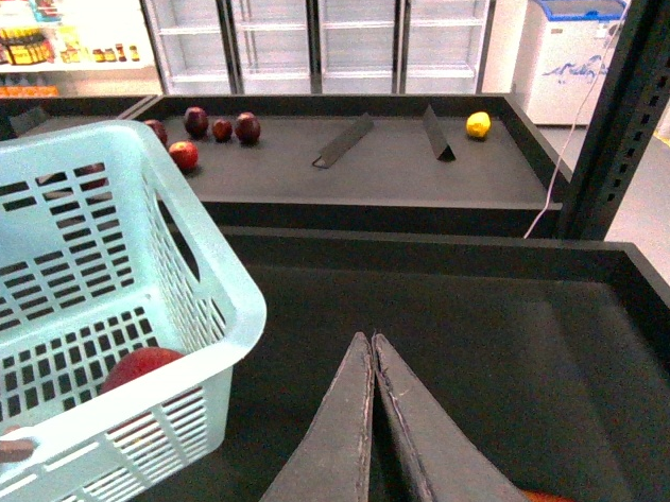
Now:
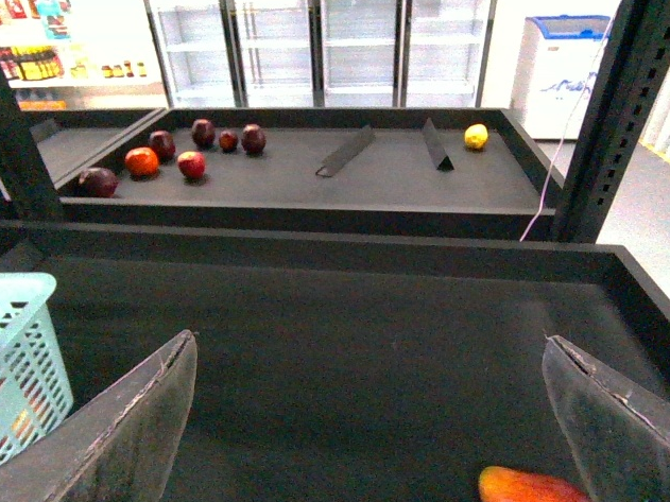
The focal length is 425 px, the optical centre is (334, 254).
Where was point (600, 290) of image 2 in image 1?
[607, 289]
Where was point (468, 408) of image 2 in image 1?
[472, 418]
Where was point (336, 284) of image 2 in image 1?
[333, 284]
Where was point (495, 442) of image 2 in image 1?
[500, 455]
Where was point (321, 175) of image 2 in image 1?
[317, 166]
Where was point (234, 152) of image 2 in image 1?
[228, 142]
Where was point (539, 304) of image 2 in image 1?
[545, 304]
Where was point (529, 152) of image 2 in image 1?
[532, 140]
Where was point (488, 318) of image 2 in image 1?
[492, 320]
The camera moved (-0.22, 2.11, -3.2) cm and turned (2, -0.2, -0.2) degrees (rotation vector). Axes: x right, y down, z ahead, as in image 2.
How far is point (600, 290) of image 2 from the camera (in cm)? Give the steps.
Same point in image 1: (607, 289)
Lens distortion: small
Without the rotation = (607, 289) rotated by (-2, 0.2, 0.2) degrees = (610, 305)
Disparity in y = 305 − 290 = 15 px
Pixels from centre = 305 − 254 = 51 px
Depth = (focal length × move down − pixels from centre × move ahead) / disparity = (425 × 2.11 − 51 × (-3.2)) / 15 = (896.75 − (-163.2)) / 15 = 1059.95 / 15 = 70.7 cm
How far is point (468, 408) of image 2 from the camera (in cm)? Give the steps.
Same point in image 1: (472, 418)
Lens distortion: small
Without the rotation = (472, 418) rotated by (-2, 0.2, 0.2) degrees = (475, 436)
Disparity in y = 436 − 408 = 28 px
Pixels from centre = 436 − 254 = 182 px
Depth = (focal length × move down − pixels from centre × move ahead) / disparity = (425 × 2.11 − 182 × (-3.2)) / 28 = (896.75 − (-582.4)) / 28 = 1479.15 / 28 = 52.8 cm
